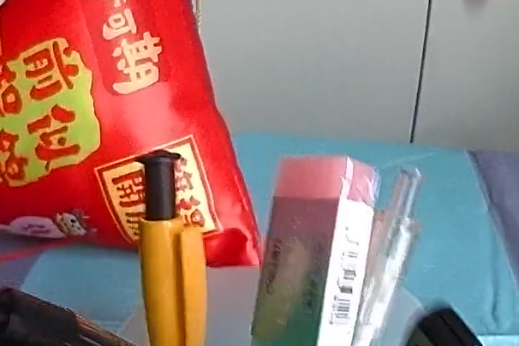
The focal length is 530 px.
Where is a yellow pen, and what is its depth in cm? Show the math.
Position in the image: (171, 288)
Opposite edges: (141, 265), (205, 260)
Apparent size = √((205 - 141)² + (265 - 260)²) = 64 px
Real size ≈ 1.3 cm
Distance = focal length · real size / apparent size = 530 · 1.3 / 64 = 10.8 cm
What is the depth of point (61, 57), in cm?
19.3
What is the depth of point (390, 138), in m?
0.576
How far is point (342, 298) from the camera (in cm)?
9.6
